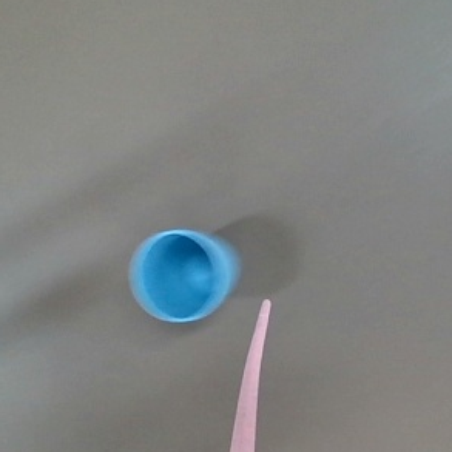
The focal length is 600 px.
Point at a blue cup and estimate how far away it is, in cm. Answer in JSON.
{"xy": [184, 270], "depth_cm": 59.4}
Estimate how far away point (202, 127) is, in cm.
58.9
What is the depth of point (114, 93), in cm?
59.9
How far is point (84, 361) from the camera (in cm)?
65.7
